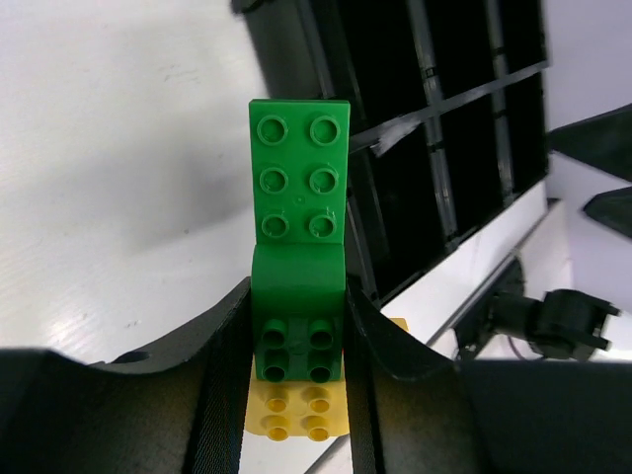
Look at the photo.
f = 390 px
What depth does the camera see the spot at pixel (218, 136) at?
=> About 29.9 centimeters.
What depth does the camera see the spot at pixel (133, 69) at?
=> About 25.6 centimeters.
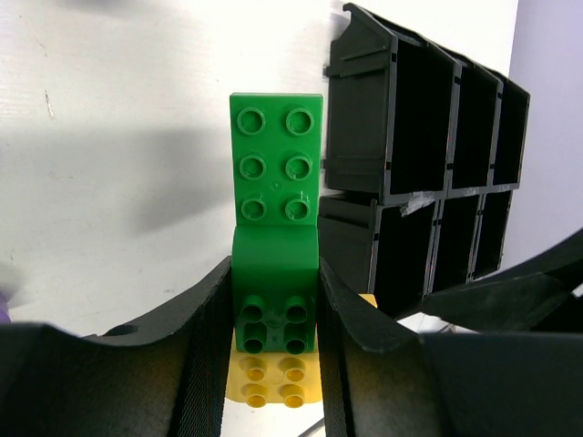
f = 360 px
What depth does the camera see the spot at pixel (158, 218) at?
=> About 26.6 centimeters.
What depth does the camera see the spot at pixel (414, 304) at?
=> About 41.5 centimeters.
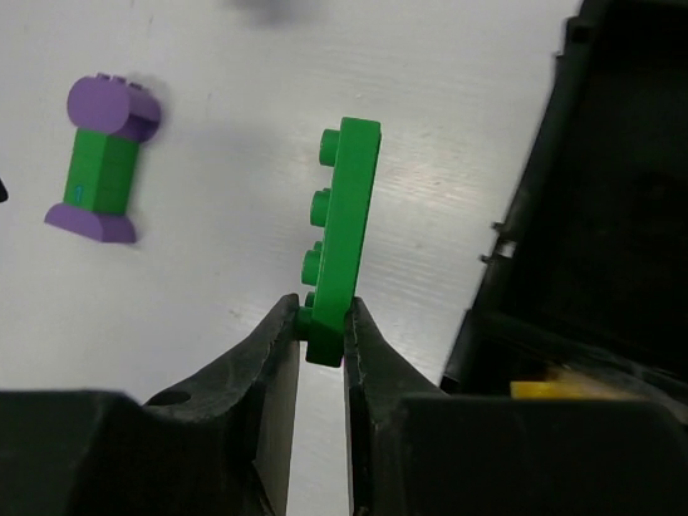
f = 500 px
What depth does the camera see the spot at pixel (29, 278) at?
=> About 42.0 centimeters.
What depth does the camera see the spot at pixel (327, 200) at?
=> About 12.0 centimeters.
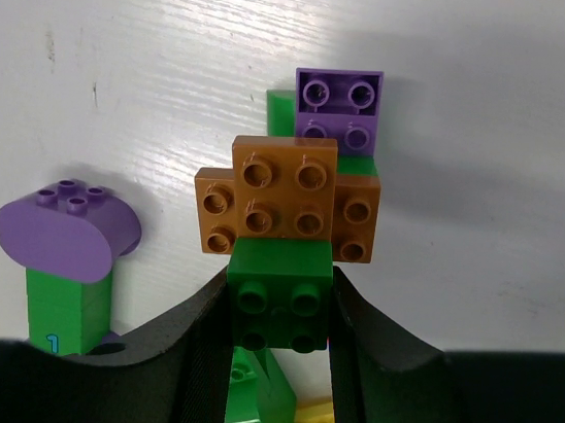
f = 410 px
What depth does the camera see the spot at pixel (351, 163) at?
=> About 14.6 centimeters.
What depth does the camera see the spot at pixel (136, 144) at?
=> About 21.5 centimeters.
